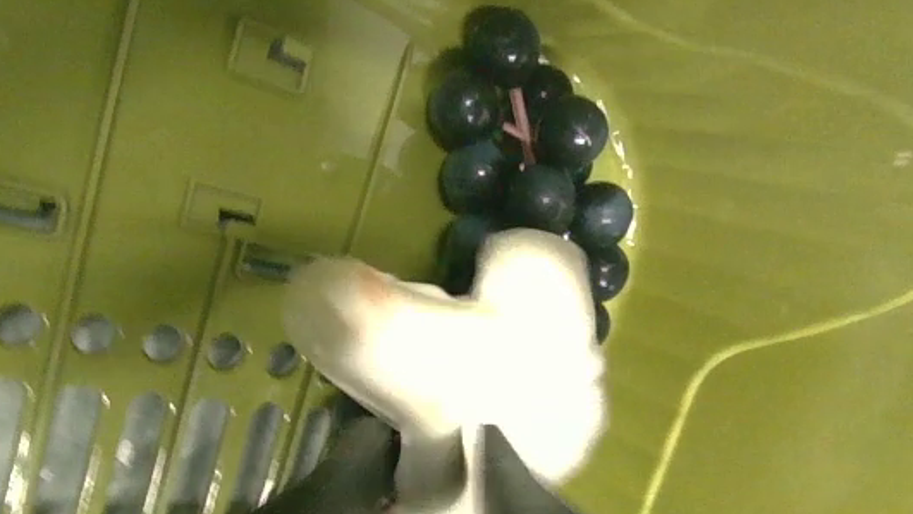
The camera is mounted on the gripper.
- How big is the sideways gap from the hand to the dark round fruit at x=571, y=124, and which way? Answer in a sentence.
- Measured left/right from the fingertips, the dark round fruit at x=571, y=124 sits 3.5 cm right.
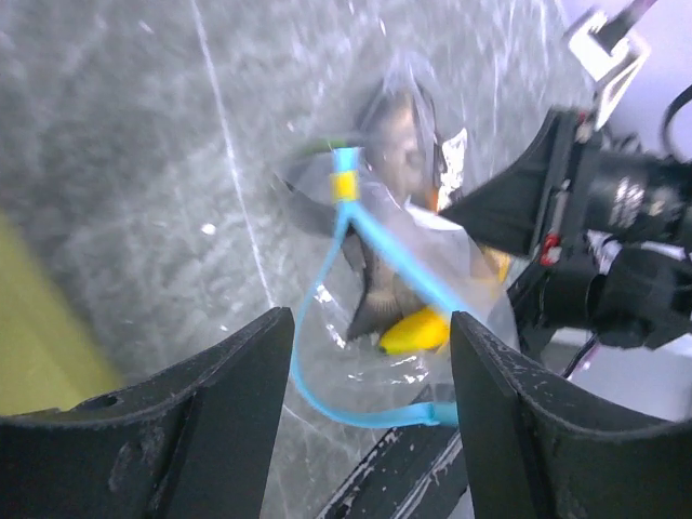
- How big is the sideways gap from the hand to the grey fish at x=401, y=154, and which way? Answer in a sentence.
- Measured left/right from the fingertips, the grey fish at x=401, y=154 sits 1.4 cm right.
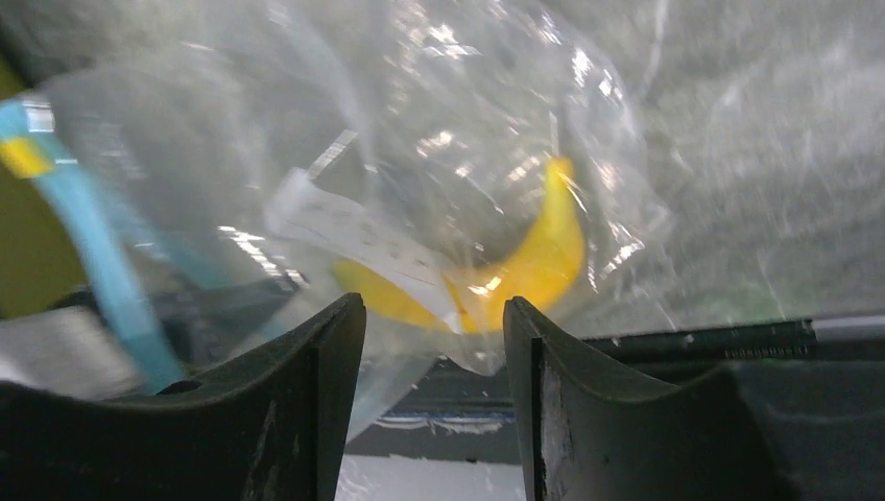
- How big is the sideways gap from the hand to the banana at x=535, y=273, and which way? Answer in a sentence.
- Measured left/right from the fingertips, the banana at x=535, y=273 sits 4.9 cm right.
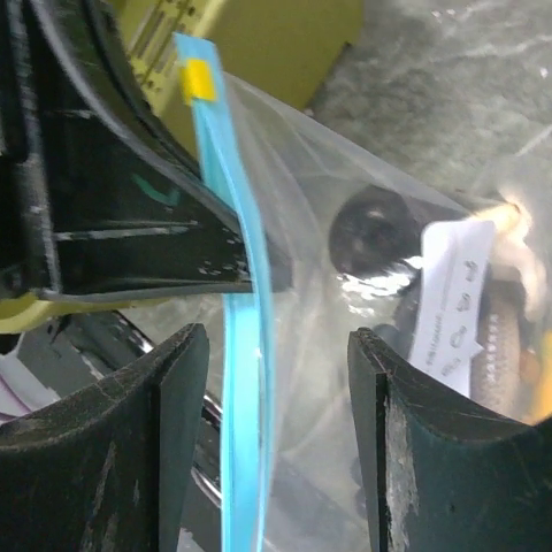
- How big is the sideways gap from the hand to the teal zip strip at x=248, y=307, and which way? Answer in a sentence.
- Measured left/right from the fingertips, the teal zip strip at x=248, y=307 sits 1.2 cm left.
